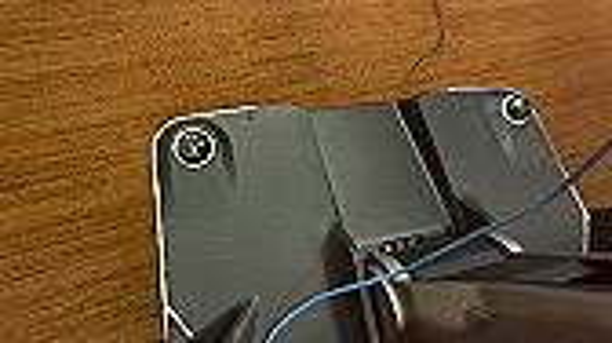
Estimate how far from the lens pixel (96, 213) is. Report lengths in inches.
25.0
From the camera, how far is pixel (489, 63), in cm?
90.4
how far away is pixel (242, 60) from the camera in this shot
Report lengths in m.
0.797
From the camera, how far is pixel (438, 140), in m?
0.529
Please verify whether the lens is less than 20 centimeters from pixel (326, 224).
No.
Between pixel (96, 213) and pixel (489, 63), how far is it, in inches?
40.0
